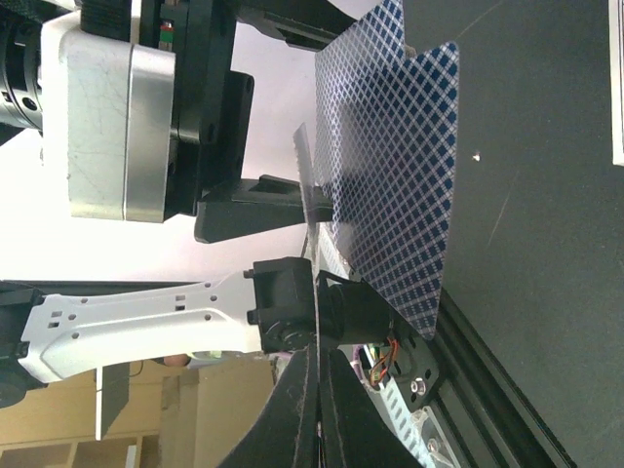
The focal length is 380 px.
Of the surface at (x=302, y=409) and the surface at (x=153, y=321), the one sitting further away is the surface at (x=153, y=321).
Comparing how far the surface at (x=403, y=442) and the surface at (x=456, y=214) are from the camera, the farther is the surface at (x=403, y=442).
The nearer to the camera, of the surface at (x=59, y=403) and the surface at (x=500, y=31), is the surface at (x=500, y=31).
